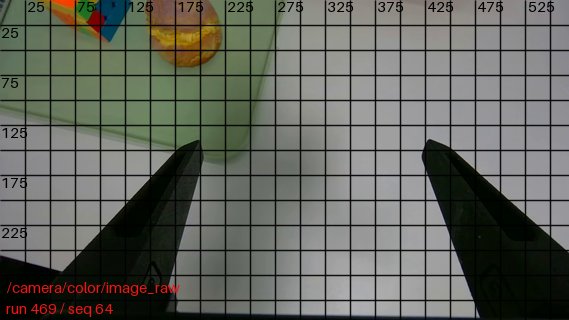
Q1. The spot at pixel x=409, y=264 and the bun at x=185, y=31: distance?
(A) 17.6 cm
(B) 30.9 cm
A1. B

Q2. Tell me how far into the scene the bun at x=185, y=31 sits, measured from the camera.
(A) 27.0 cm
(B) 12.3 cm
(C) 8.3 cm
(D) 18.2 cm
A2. A

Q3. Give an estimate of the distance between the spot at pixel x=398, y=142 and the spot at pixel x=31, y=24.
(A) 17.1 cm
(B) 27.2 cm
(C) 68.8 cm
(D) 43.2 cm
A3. D

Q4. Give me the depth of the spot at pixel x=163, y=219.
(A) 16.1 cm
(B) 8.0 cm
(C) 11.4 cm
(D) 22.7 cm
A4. B

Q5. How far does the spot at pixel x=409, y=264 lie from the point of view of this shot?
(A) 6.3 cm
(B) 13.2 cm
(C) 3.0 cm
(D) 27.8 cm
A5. D

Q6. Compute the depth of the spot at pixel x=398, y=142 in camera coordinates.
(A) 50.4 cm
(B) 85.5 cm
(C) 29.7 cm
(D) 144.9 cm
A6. C

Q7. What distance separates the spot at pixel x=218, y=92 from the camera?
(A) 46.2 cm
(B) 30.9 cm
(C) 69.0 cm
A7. B

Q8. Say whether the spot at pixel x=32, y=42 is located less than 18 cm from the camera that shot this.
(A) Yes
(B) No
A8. B

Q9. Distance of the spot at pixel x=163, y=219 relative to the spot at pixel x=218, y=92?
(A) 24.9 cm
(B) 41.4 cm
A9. A

